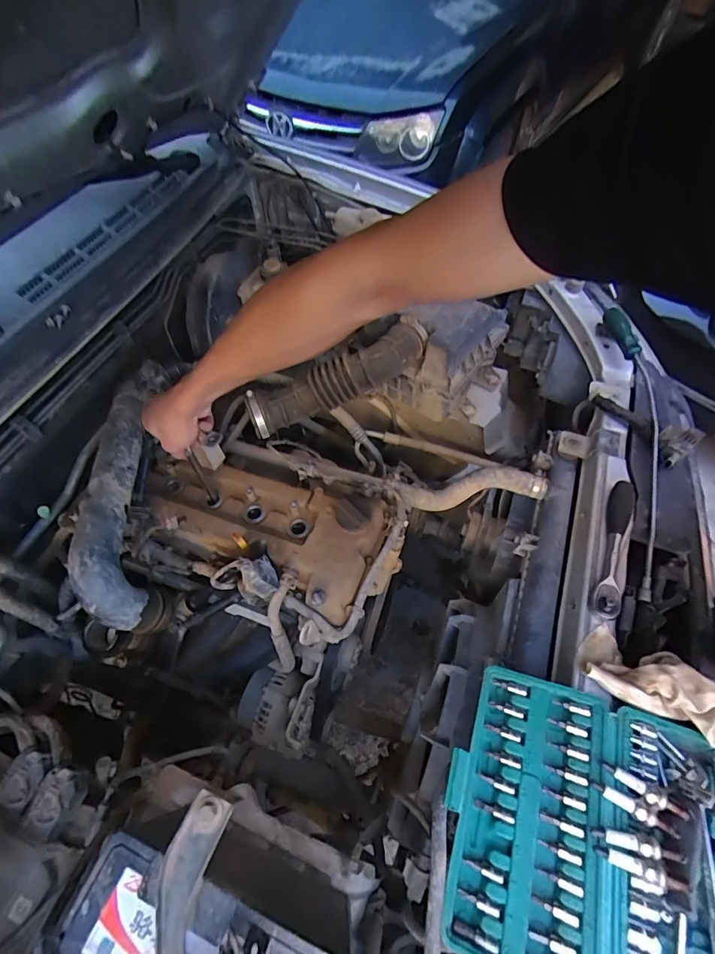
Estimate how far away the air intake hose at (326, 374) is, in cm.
73.5
